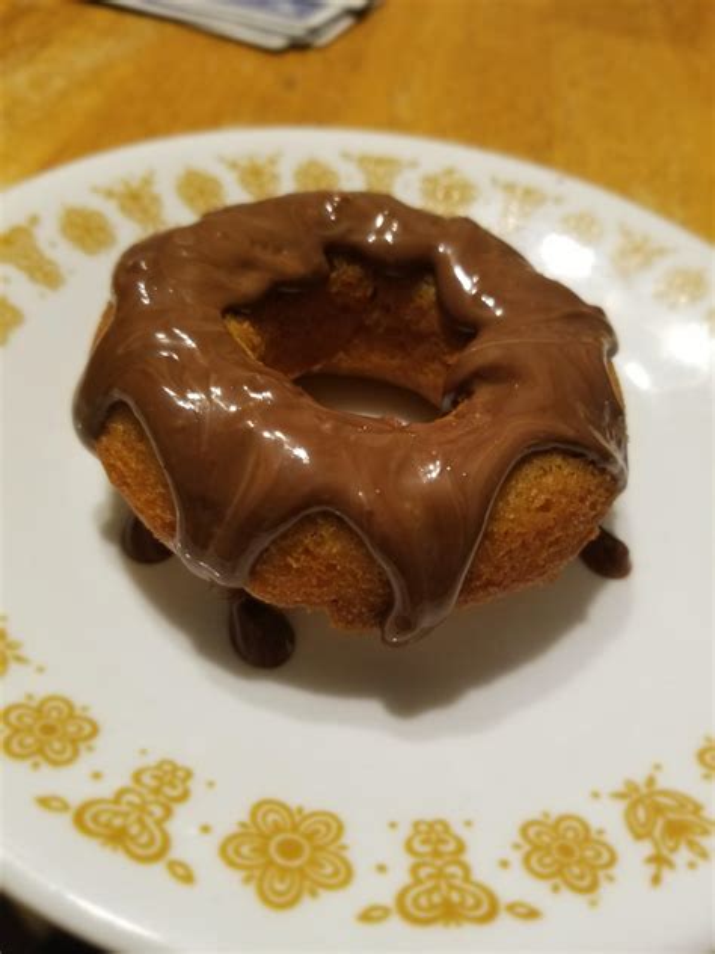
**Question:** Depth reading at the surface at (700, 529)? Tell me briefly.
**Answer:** Maybe 24.4 cm.

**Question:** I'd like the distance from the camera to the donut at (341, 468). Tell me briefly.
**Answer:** Approximately 19.8 cm.

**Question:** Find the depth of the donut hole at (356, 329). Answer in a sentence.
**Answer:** The depth is 25.3 cm.

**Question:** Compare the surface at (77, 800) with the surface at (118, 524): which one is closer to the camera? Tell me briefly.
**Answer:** Should be the surface at (77, 800).

